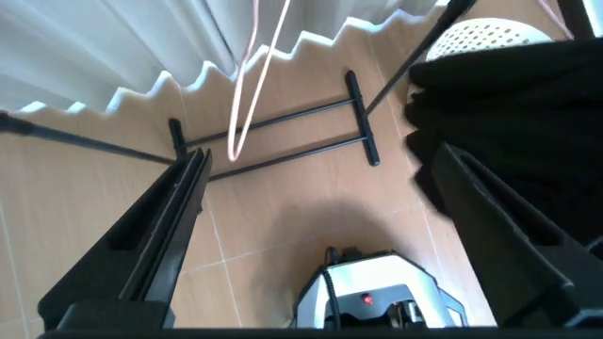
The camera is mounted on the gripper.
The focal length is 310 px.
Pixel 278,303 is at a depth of 121.5 centimeters.
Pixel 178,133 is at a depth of 125.9 centimeters.
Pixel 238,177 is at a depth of 127.0 centimeters.
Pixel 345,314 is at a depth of 98.6 centimeters.
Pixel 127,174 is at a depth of 126.7 centimeters.
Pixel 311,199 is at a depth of 126.0 centimeters.
